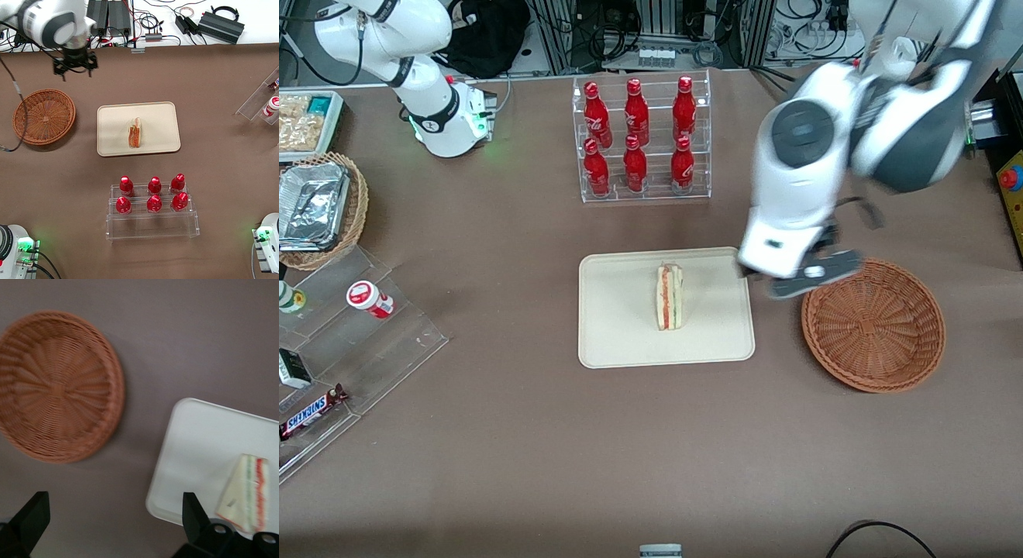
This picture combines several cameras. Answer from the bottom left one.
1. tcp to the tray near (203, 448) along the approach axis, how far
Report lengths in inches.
11.3 in from the fingertips.
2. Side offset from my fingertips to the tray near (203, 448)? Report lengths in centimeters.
For the tray near (203, 448): 15.2 cm to the right.
